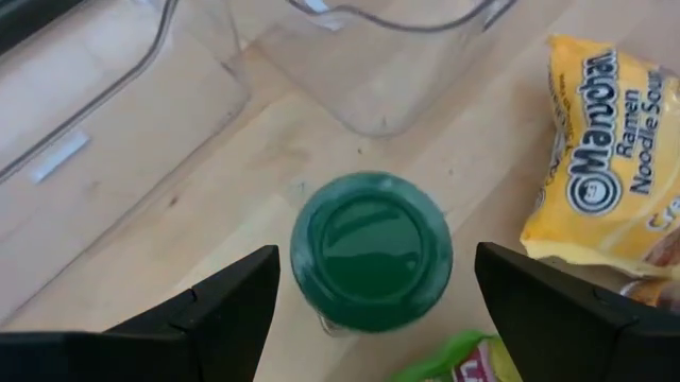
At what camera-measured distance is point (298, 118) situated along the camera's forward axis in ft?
0.737

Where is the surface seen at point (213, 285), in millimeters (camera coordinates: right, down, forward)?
(-29, 20, 75)

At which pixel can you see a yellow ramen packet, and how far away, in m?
(611, 159), 0.166 m

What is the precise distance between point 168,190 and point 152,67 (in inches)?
3.58

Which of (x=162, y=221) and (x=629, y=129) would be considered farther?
(x=162, y=221)

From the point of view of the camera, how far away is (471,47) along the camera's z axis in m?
0.243

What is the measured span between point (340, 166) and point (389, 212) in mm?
125

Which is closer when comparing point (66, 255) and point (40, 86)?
point (66, 255)

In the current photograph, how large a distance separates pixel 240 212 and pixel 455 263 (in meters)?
0.130

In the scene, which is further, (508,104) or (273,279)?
(508,104)

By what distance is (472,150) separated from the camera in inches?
8.69

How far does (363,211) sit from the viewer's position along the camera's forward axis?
9.4 cm

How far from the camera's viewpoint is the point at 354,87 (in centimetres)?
23.2

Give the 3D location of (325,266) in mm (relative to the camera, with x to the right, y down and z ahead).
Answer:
(-5, 19, 93)

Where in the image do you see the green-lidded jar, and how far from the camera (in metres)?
[371, 252], 0.091 metres

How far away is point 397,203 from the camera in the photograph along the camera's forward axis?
0.094 meters

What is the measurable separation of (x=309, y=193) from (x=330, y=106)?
0.203 feet

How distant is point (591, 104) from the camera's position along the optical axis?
17.6cm

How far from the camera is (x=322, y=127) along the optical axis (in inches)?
8.78
